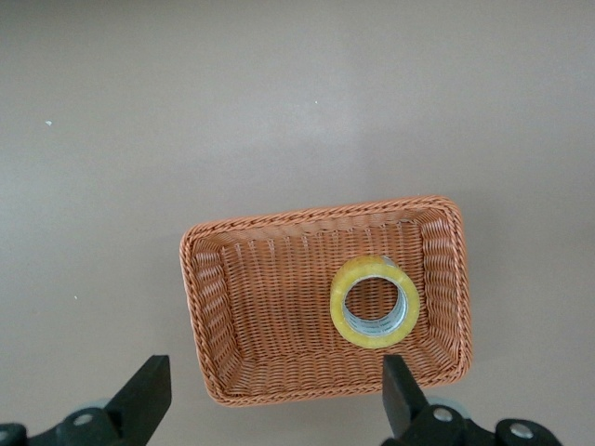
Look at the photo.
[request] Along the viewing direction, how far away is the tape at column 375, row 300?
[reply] 50.4 cm
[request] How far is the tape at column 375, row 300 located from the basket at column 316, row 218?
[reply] 15.9 cm
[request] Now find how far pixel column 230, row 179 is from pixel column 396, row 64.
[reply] 26.4 cm
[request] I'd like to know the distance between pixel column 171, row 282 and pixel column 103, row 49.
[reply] 32.3 cm
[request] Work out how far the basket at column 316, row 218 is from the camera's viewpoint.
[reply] 43.2 cm
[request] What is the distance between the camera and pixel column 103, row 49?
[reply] 46.7 cm
